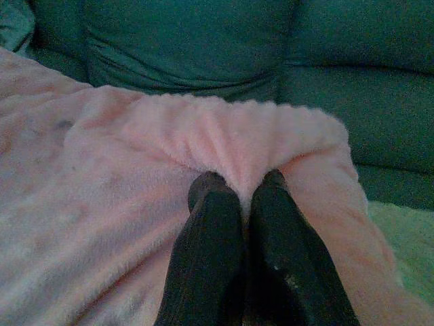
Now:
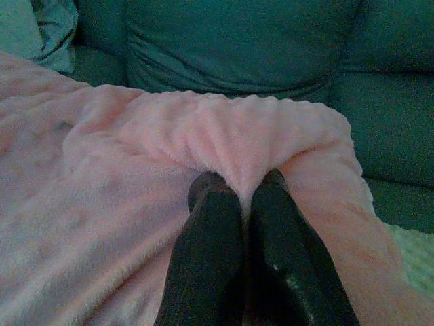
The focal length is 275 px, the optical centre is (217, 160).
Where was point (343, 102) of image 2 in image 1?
[290, 94]
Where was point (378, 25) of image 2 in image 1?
[313, 24]
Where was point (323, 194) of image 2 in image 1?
moved
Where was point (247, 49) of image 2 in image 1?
[199, 49]
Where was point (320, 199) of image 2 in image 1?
moved
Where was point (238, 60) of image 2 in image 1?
[191, 58]
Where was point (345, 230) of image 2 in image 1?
moved
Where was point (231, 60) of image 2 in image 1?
[185, 59]
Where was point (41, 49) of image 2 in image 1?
out of view
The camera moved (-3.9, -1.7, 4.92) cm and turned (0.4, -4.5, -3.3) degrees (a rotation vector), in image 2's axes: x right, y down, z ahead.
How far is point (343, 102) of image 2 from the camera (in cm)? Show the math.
Match in image 1: (290, 94)
Lens distortion: small
Without the rotation = (290, 94) rotated by (-0.4, 4.5, 3.3) degrees = (317, 99)
Disparity in x = 317 - 343 = -26 px
Pixels from centre = 317 - 217 = 100 px
Depth = (focal length * move right - pixels from centre * move ahead) / disparity = (275 * (-3.9) - 100 * 4.92) / (-26) = (-1072.5 - 492) / (-26) = -1564.5 / (-26) = 60.2 cm
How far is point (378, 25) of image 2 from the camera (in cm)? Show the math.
Match in image 1: (313, 24)
Lens distortion: small
Without the rotation = (313, 24) rotated by (-0.4, 4.5, 3.3) degrees = (346, 29)
Disparity in x = 346 - 378 = -32 px
Pixels from centre = 346 - 217 = 129 px
Depth = (focal length * move right - pixels from centre * move ahead) / disparity = (275 * (-3.9) - 129 * 4.92) / (-32) = (-1072.5 - 634.68) / (-32) = -1707.18 / (-32) = 53.3 cm
